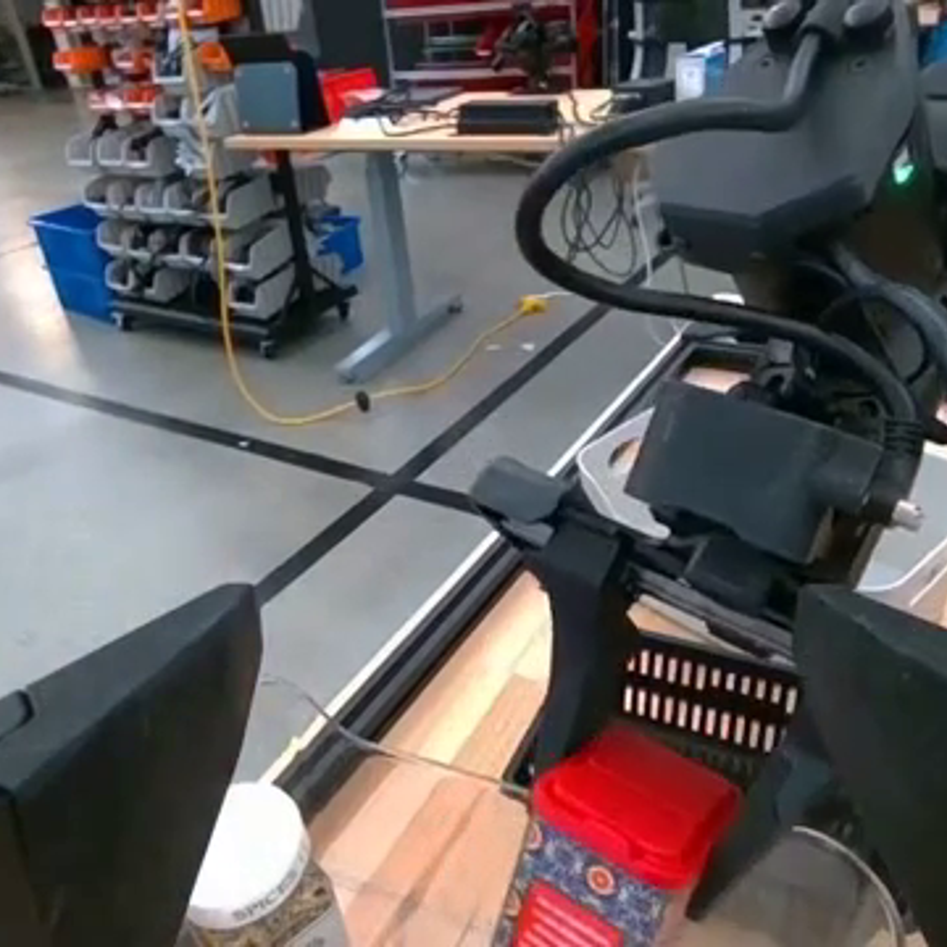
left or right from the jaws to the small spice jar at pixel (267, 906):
Left.
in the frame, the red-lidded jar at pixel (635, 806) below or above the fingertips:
Below.
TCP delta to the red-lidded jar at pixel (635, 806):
Right by 4 centimeters, then down by 11 centimeters, then forward by 10 centimeters.
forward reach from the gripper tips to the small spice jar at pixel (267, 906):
10 centimeters.
